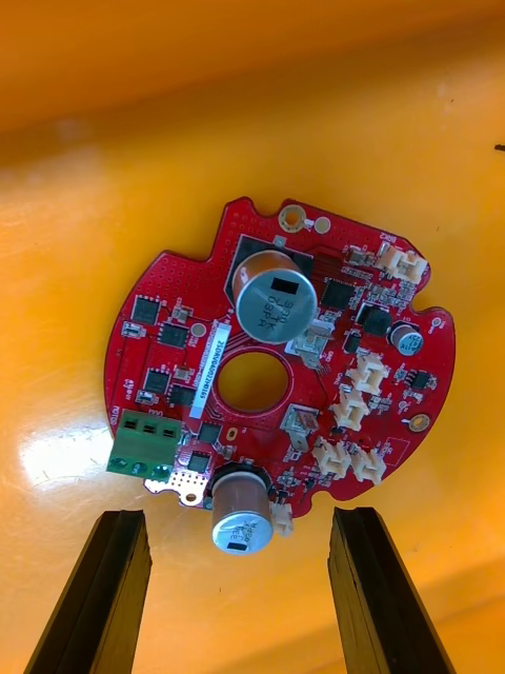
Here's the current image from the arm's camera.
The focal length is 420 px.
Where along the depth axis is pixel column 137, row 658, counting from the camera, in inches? 6.6in.
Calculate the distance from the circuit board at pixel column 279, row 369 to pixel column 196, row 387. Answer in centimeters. 2.2cm.
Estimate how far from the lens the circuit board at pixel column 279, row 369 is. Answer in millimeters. 110mm.
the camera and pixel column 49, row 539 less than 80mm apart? No.
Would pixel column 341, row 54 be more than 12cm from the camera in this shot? No.
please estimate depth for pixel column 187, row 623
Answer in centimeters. 16.5cm.
